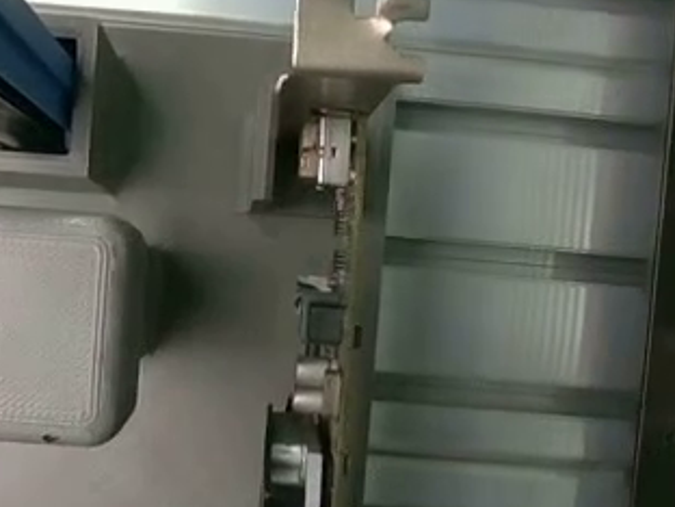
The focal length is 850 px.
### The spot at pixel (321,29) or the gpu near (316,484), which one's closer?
the spot at pixel (321,29)

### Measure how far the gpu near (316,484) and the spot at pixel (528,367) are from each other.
10.8 centimetres

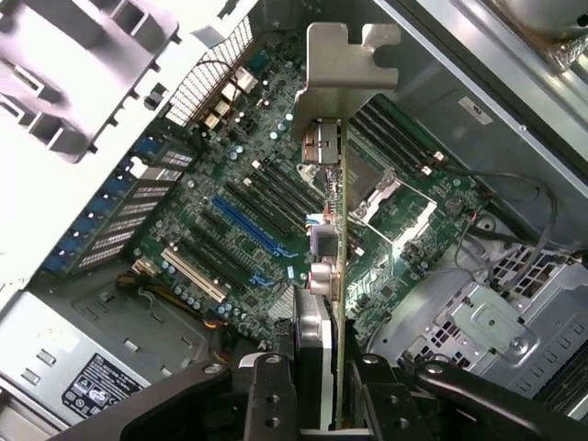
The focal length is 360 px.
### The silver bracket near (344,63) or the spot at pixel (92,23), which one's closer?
the silver bracket near (344,63)

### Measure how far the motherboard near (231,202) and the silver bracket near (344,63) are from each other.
32.5 centimetres

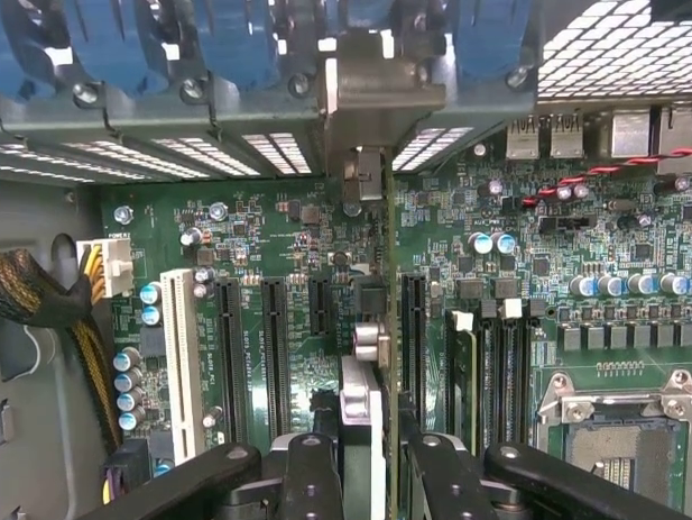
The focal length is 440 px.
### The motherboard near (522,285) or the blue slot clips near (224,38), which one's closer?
the blue slot clips

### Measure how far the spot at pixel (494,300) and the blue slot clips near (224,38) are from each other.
14.6 centimetres

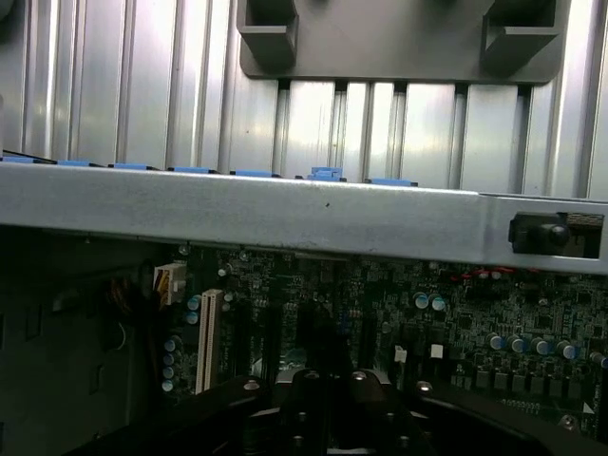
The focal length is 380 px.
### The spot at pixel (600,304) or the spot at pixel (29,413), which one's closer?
the spot at pixel (29,413)

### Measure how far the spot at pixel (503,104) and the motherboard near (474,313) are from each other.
13.7 centimetres

